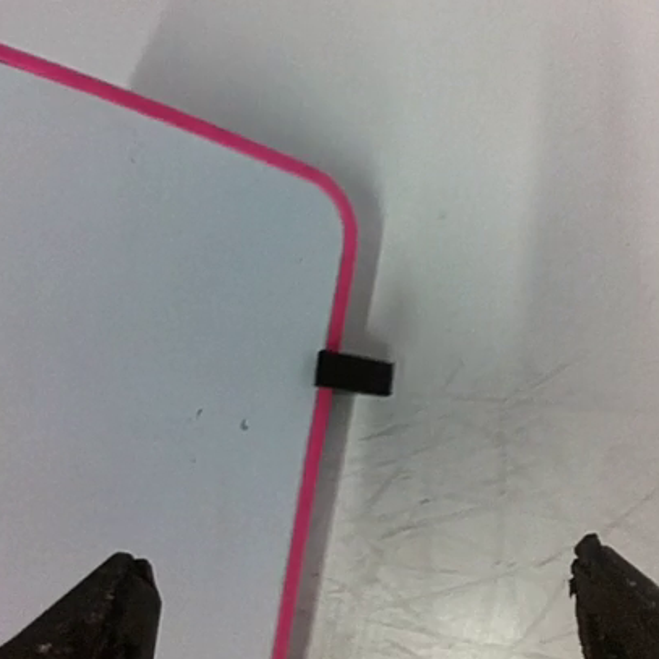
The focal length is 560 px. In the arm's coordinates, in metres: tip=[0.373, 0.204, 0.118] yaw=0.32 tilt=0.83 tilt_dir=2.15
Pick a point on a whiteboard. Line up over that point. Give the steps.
Whiteboard: pixel (102, 282)
Spot straight below the gripper: (446, 536)
Offset right in the picture: about -0.091 m
Offset up in the picture: about 0.079 m
Picture right, in the arm's axes = (cos(yaw), sin(yaw)) = (cos(0.32), sin(0.32)) = (0.949, 0.315)
Picture up, in the arm's axes = (-sin(yaw), cos(yaw)) = (-0.315, 0.949)
Move = offset right * picture right + offset up * picture up = -0.091 * (0.949, 0.315) + 0.079 * (-0.315, 0.949) = (-0.111, 0.046) m
Target = tip + move = (0.373, 0.204) + (-0.111, 0.046) = (0.262, 0.250) m
Distance to move = sqrt((-0.111)^2 + 0.046^2) = 0.120 m
Lined up before the move (within 0.02 m)? 0.120 >= 0.02, so no
